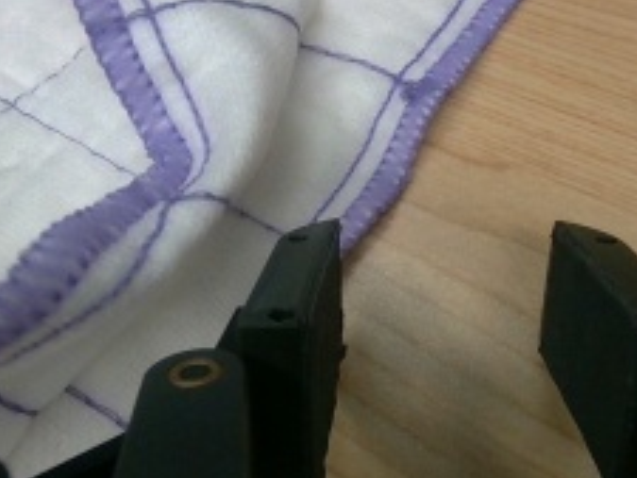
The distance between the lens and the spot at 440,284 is 11.6 centimeters.
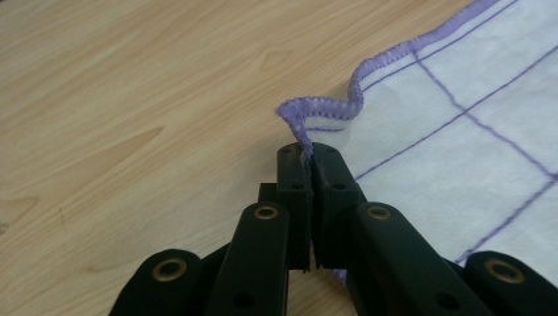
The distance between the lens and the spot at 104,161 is 15.2 centimeters.
